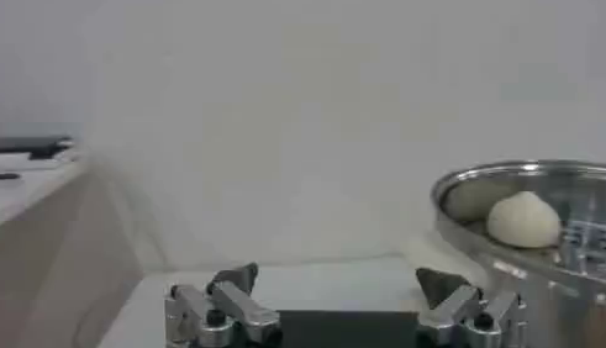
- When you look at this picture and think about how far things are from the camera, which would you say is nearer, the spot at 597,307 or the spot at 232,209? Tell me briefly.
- The nearer one is the spot at 597,307.
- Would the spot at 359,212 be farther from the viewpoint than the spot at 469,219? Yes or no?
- yes
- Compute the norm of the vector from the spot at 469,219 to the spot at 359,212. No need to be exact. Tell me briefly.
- 25 cm
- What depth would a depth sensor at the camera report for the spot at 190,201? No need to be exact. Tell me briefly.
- Maybe 69 cm.
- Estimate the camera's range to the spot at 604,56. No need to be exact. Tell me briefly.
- 62 cm, roughly.
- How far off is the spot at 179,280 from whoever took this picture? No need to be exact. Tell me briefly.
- About 69 cm from the camera.
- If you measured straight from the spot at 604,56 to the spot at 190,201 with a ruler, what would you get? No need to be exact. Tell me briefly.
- It comes to 71 cm.
